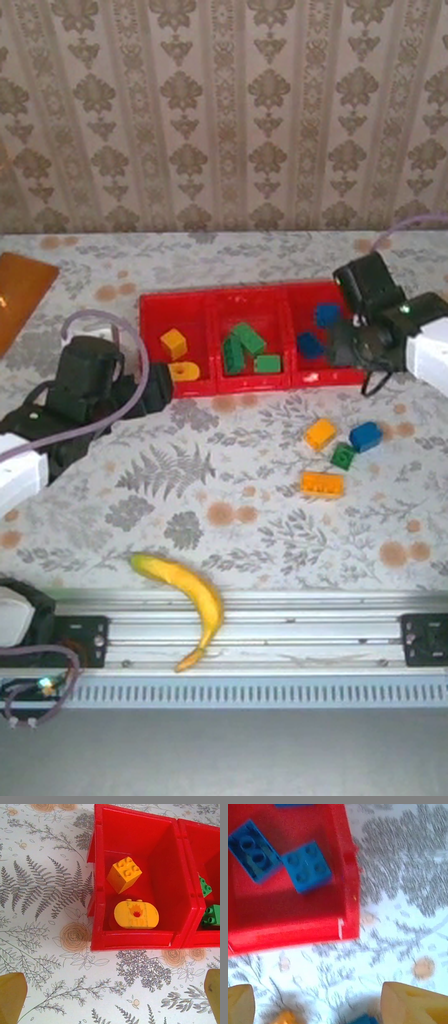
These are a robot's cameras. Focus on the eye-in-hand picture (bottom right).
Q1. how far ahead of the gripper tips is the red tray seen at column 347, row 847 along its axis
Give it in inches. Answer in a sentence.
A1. In the pointing direction, the distance still to close between the jaws and the red tray seen at column 347, row 847 is 3.4 inches.

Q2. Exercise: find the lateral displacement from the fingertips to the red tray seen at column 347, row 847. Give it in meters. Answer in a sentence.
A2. Centering the tool tip on the red tray seen at column 347, row 847 calls for a sideways translation of 0.020 meters to the right.

